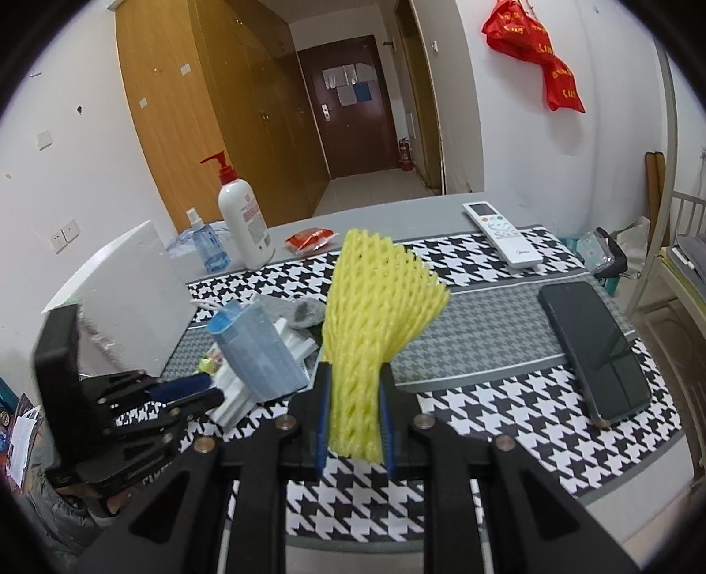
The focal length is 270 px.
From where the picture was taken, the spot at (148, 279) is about 0.28 meters away.
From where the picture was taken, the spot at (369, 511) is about 0.14 meters away.
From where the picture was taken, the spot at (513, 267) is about 0.28 meters away.
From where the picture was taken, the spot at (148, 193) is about 1.22 meters away.
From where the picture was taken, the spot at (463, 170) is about 1.40 meters away.
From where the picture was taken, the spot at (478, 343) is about 0.23 meters away.
